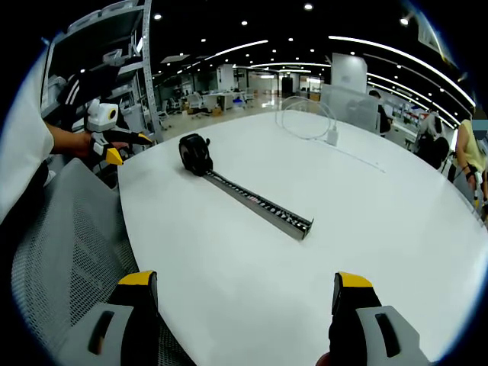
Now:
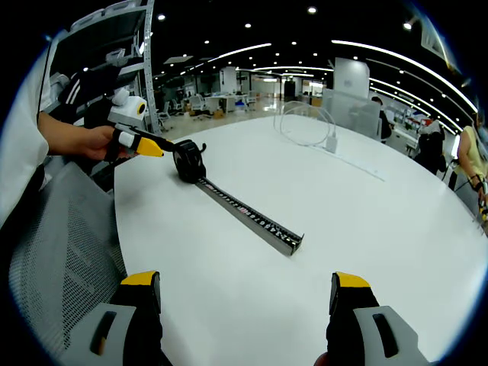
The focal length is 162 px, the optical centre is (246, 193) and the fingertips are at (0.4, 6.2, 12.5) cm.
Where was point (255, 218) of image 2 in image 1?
[265, 206]
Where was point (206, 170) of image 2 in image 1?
[213, 163]
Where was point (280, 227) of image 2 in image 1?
[290, 213]
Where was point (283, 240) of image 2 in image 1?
[294, 225]
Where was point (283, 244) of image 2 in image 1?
[294, 229]
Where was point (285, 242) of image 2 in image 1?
[296, 227]
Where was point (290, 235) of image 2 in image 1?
[300, 221]
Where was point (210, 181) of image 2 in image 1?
[218, 173]
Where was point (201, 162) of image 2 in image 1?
[208, 155]
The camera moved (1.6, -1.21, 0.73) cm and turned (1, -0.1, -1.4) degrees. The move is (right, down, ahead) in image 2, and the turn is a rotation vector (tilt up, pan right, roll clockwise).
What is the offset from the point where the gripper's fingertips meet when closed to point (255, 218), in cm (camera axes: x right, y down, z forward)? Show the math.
In image 1: (265, 206)
Lens distortion: small
With the camera's turn undone = (265, 206) rotated by (-1, 0.1, 1.4) degrees = (265, 209)
Parallax in x = 265 − 255 = 10 px
Pixels from centre = 265 − 246 = 19 px
Depth = (focal length × move right − pixels from centre × move ahead) ÷ parallax = (162 × 1.6 − 19 × 0.73) ÷ 10 = (259.2 − 13.87) ÷ 10 = 245.33 ÷ 10 = 24.5 cm
Right of the camera = (x − centre x) × depth ÷ focal length = (255 − 246) × 24.5 ÷ 162 = 1.4 cm
Down from the camera = (y − centre y) × depth ÷ focal length = (218 − 193) × 24.5 ÷ 162 = 3.8 cm
Offset = (right, down, depth) − fingertips = (1.4, 3.8, 24.5) − (0.4, 6.2, 12.5) = (1.0, -2.4, 12.0) cm
Would the fingertips close on that exact spot? no
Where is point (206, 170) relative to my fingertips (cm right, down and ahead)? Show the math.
In image 1: (213, 163)
Lens distortion: small
With the camera's turn undone = (213, 163) rotated by (-1, 0.1, 1.4) degrees = (214, 165)
Parallax in x = 214 − 206 = 8 px, too small to triangulate
Depth by eye ≈ 34.1 cm
Right of the camera ≈ -8.7 cm
Down from the camera ≈ -5.1 cm
Offset = (right, down, depth) − fingertips = (-8.7, -5.1, 34.1) − (0.4, 6.2, 12.5) = (-9.1, -11.3, 21.6) cm
Would the fingertips close on that exact spot? no
